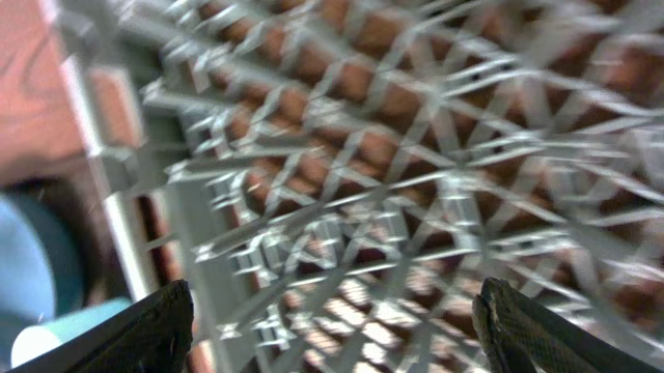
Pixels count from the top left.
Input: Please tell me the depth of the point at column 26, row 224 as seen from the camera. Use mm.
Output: roughly 332 mm
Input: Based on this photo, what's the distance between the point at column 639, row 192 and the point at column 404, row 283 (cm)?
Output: roughly 14.9 cm
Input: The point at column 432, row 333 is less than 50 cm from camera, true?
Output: yes
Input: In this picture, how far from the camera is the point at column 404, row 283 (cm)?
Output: roughly 23.2 cm
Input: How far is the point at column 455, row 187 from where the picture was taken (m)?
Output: roughly 0.227 m
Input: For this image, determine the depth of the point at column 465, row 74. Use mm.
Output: roughly 216 mm
